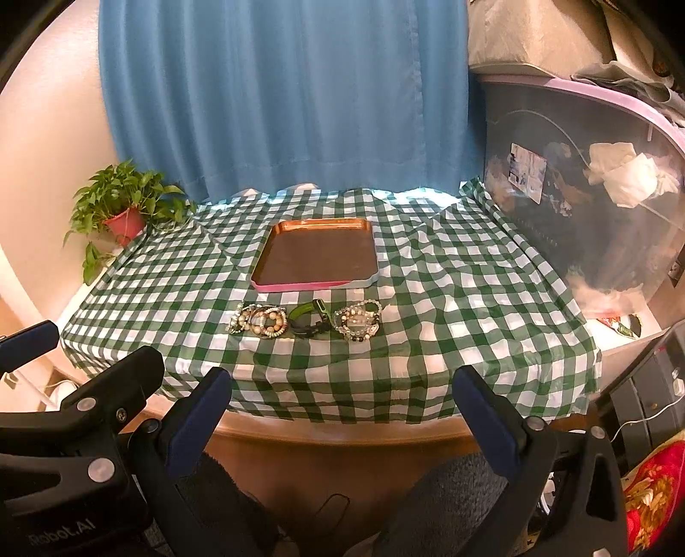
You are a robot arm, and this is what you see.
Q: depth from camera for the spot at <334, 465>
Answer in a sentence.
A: The z-distance from the camera to the spot at <334, 465> is 672 mm.
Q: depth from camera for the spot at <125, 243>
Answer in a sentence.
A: The z-distance from the camera to the spot at <125, 243> is 639 mm.
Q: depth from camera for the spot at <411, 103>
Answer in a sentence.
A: The z-distance from the camera to the spot at <411, 103> is 569 mm.
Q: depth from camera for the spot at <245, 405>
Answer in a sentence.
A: The z-distance from the camera to the spot at <245, 405> is 428 mm.
